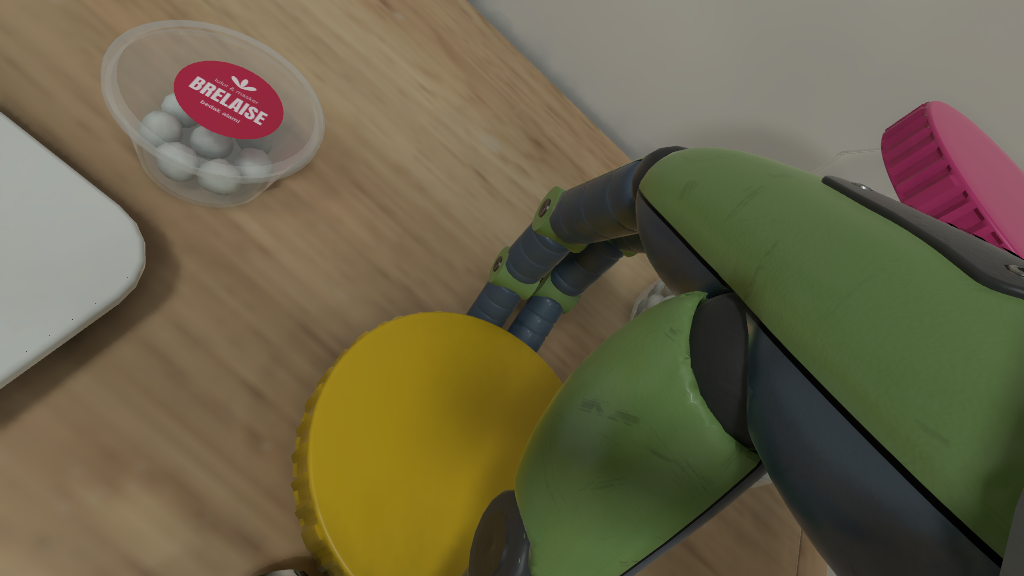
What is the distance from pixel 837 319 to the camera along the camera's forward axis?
0.210ft

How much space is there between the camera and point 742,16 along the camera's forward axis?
11.70 inches

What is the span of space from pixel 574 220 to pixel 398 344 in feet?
0.223

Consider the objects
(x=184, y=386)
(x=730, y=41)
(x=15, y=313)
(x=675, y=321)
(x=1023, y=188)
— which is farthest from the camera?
(x=730, y=41)

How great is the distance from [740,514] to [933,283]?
221mm

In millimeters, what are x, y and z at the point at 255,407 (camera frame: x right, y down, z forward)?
(-73, 34, 169)

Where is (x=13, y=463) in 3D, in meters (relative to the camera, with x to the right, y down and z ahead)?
(-0.114, 0.040, 0.135)

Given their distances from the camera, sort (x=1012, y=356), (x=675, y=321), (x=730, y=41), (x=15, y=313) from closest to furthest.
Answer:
(x=1012, y=356)
(x=675, y=321)
(x=15, y=313)
(x=730, y=41)

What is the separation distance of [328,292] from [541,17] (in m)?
0.227

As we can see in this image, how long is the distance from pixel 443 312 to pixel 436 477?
0.055 metres

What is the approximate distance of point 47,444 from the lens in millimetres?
140

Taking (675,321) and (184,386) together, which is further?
(184,386)

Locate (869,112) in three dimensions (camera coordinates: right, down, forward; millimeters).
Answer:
(179, -88, 297)

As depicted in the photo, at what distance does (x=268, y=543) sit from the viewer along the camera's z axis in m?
0.154

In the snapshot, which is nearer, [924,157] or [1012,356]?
[1012,356]

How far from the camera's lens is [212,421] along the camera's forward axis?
0.530 ft

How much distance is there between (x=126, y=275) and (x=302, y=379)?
0.180 ft

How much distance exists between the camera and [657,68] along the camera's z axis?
0.330 m

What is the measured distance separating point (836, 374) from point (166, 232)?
18.4 centimetres

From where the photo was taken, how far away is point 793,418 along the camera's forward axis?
64 mm

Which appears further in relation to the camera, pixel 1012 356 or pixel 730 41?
pixel 730 41

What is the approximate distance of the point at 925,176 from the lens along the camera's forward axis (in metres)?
0.172

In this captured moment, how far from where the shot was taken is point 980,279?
6.1cm
